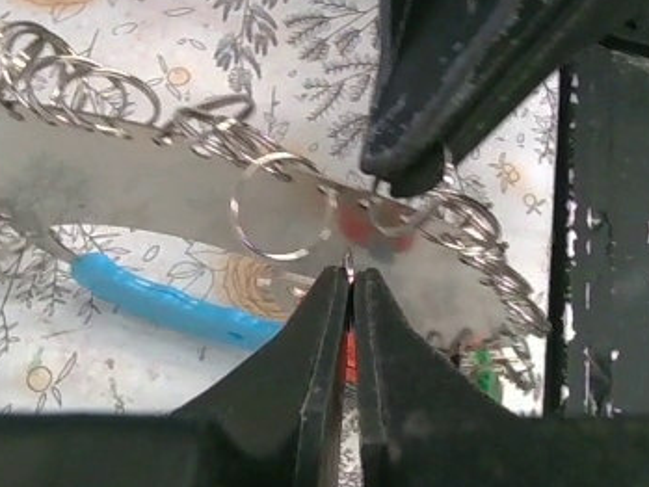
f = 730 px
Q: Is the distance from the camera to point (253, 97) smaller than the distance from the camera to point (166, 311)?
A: No
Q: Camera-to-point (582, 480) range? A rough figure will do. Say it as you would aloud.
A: Thirty-two millimetres
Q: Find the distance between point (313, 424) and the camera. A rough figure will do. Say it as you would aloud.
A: Seventy-five millimetres
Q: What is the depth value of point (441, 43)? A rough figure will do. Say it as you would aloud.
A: One hundred forty-four millimetres
